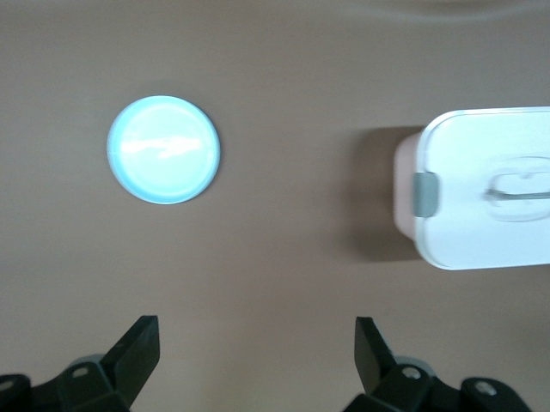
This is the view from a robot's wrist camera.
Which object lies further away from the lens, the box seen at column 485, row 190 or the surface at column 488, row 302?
surface at column 488, row 302
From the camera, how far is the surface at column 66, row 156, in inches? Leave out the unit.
22.8
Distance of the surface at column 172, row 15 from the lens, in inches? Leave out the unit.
22.1
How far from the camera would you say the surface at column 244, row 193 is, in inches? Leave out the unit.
24.2
